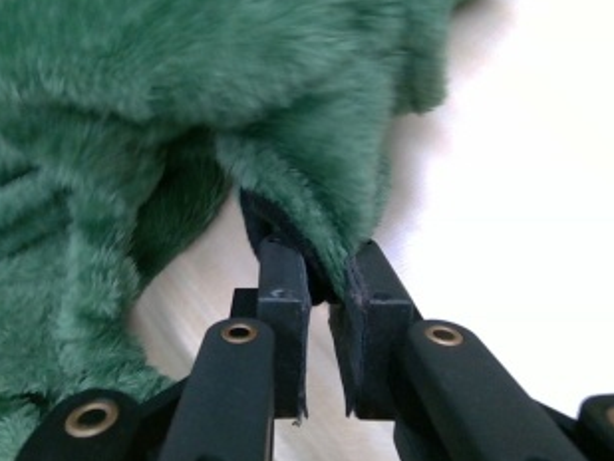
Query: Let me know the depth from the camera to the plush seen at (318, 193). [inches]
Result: 3.5 inches
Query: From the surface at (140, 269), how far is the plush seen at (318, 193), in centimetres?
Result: 6.8 centimetres
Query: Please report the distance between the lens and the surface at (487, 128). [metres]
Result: 0.159 metres
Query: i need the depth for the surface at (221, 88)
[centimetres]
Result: 7.9 centimetres
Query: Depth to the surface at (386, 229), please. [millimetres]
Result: 144 millimetres
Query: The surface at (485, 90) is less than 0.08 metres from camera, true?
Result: nope
